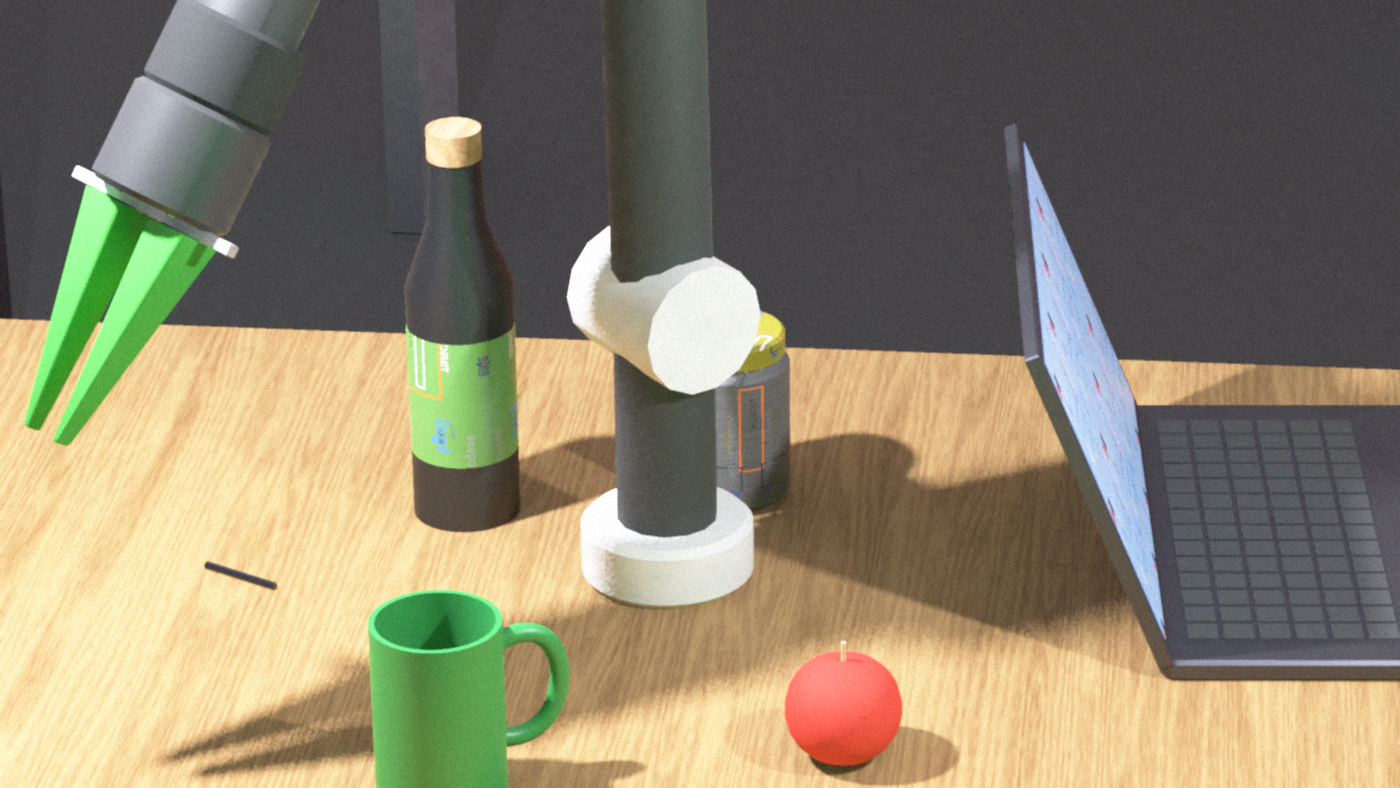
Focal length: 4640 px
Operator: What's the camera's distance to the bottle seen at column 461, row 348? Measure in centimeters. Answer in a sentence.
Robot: The bottle seen at column 461, row 348 appears at a camera distance of 254 cm.
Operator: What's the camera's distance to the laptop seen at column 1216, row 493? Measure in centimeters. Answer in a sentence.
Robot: The laptop seen at column 1216, row 493 appears at a camera distance of 259 cm.
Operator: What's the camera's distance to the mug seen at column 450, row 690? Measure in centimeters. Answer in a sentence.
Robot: The mug seen at column 450, row 690 appears at a camera distance of 227 cm.
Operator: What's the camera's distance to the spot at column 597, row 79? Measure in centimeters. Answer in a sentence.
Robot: The spot at column 597, row 79 appears at a camera distance of 552 cm.
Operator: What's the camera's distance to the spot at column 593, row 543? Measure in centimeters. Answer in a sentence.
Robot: The spot at column 593, row 543 appears at a camera distance of 250 cm.
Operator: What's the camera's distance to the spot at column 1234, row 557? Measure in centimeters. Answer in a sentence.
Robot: The spot at column 1234, row 557 appears at a camera distance of 252 cm.
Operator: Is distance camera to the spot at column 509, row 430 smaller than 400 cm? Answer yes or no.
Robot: Yes
